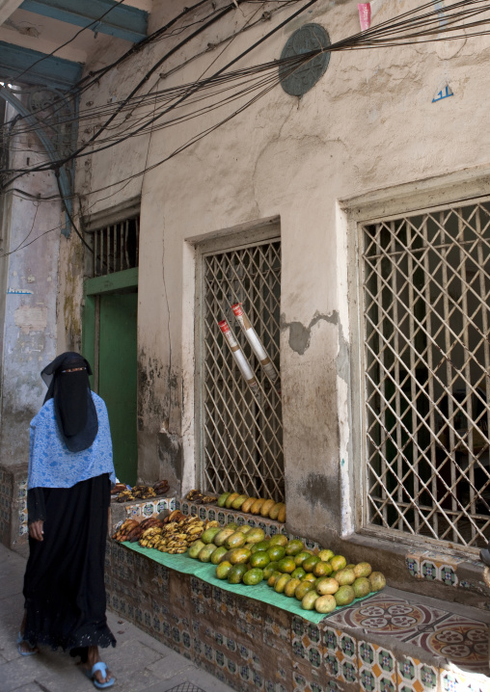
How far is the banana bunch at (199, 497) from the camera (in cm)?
480.9
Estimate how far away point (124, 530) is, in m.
4.586
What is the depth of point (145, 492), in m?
5.027
